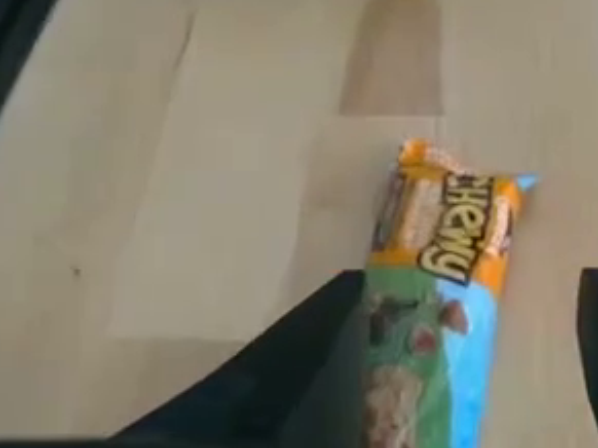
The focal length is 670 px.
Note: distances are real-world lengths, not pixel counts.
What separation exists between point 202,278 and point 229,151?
0.04m

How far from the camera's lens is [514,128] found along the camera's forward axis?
0.19 m

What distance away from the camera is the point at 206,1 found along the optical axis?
0.24 metres

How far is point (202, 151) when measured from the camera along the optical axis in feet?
0.66

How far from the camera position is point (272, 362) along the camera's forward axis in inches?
2.97

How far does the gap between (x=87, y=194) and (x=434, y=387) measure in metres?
0.12

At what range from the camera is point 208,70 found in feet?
0.72

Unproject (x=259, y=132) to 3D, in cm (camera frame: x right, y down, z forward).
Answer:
(-1.1, -2.7, 20.3)

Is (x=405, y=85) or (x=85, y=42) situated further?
(x=85, y=42)

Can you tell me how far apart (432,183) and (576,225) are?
0.04m

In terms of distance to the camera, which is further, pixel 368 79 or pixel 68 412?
pixel 368 79

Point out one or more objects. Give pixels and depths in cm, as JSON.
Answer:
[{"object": "green-orange shiny-wrapped granola bar", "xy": [430, 348], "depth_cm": 13.5}]

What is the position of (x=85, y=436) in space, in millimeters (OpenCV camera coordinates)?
(-46, 47, 160)

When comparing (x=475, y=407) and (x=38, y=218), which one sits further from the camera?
(x=38, y=218)

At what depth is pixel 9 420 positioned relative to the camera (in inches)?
6.54

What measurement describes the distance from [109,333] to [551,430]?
0.351 ft

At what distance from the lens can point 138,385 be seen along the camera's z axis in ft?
0.54

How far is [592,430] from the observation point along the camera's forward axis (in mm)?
141
